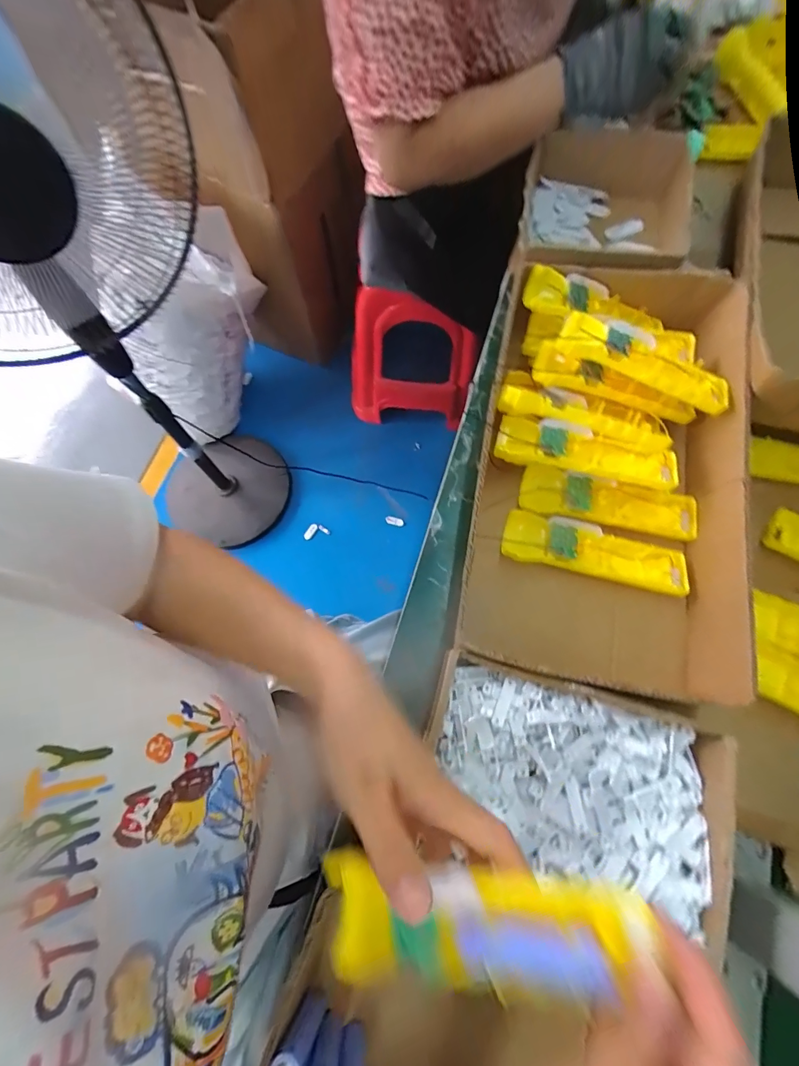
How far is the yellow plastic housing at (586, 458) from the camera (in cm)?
40.7
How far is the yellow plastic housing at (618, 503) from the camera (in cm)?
40.6
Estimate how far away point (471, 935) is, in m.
0.194
